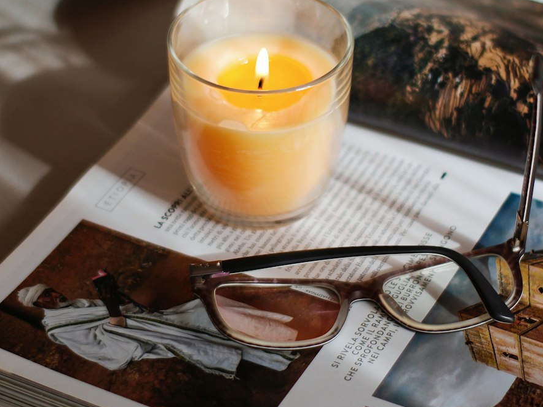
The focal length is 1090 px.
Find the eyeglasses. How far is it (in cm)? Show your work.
Pixel: (393, 286)
Edges: (214, 322), (525, 238)
Size in pixels = sqrt((525 - 214)^2 + (322 - 238)^2) = 322 px
True size: about 12.4 cm
Distance from the camera = focal length * true size / size in pixels = 1090 * 12.4 / 322 = 42.0 cm
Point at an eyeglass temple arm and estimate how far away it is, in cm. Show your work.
Pixel: (530, 155)
Edges: (520, 250), (540, 57)
Size in pixels = sqrt((540 - 520)^2 + (250 - 57)^2) = 194 px
True size: about 8.2 cm
Distance from the camera = focal length * true size / size in pixels = 1090 * 8.2 / 194 = 46.1 cm
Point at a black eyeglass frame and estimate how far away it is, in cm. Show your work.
Pixel: (375, 283)
Edges: (210, 319), (527, 221)
Size in pixels = sqrt((527 - 210)^2 + (319 - 221)^2) = 332 px
True size: about 12.8 cm
Distance from the camera = focal length * true size / size in pixels = 1090 * 12.8 / 332 = 42.0 cm
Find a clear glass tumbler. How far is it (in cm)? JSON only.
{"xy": [259, 101], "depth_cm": 41.3}
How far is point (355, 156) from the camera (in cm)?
49.4
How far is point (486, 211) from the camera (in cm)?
46.3
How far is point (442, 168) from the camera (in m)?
0.485
